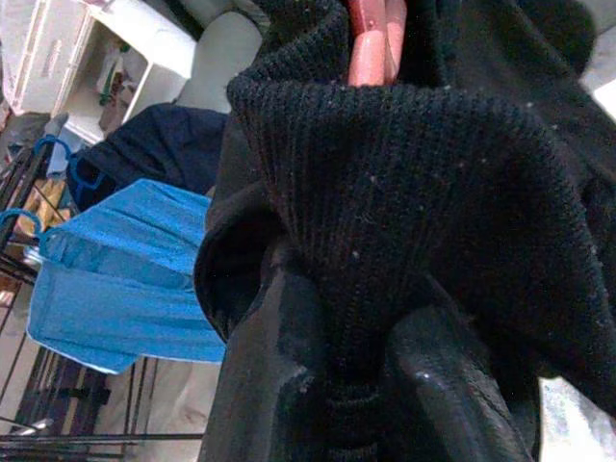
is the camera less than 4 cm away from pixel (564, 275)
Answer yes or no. No
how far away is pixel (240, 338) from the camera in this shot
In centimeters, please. Approximately 6.3 cm
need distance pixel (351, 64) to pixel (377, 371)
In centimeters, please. Approximately 5.9 cm
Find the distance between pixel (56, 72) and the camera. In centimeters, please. Approximately 112.7 cm
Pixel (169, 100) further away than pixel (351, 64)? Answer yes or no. Yes
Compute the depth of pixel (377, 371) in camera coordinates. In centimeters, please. Approximately 7.0 cm
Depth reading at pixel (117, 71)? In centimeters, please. Approximately 125.3 cm
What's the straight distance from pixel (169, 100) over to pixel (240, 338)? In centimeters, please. Approximately 132.1 cm
